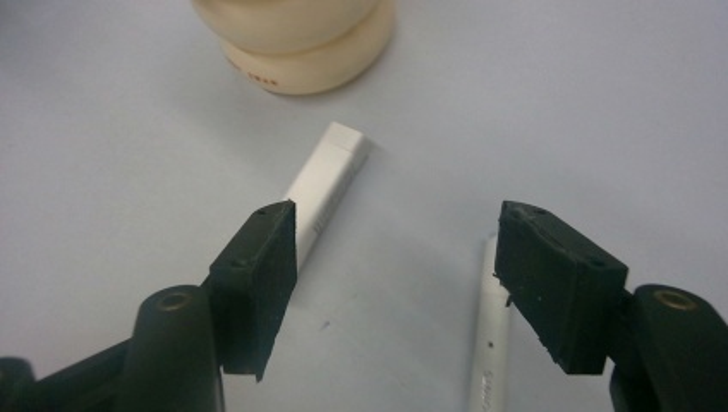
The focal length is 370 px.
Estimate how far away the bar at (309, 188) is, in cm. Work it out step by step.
Real size ~ 2.2 cm
Edge pixels: (294, 179), (335, 204)
Apparent size = sqrt((335 - 294)**2 + (204 - 179)**2) = 48 px
Depth = focal length * real size / apparent size = 370 * 2.2 / 48 = 17.0 cm
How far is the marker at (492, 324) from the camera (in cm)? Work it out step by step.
Real size ~ 1.3 cm
Edge pixels: (476, 323), (508, 325)
Apparent size = sqrt((508 - 476)**2 + (325 - 323)**2) = 32 px
Depth = focal length * real size / apparent size = 370 * 1.3 / 32 = 15.0 cm
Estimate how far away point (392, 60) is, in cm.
21.5
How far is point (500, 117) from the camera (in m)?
0.193
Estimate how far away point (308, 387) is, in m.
0.161
